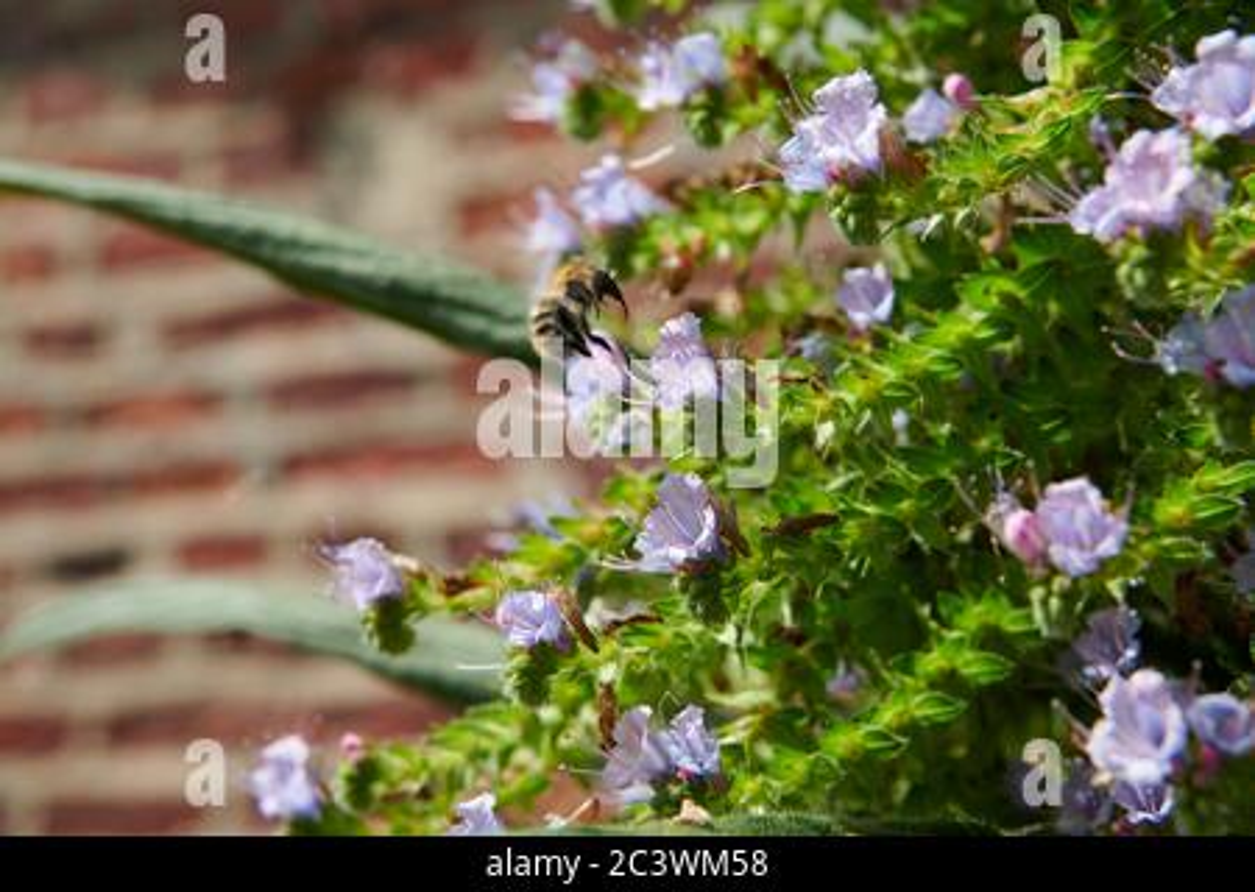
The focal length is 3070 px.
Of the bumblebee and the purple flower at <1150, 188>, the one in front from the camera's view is the purple flower.
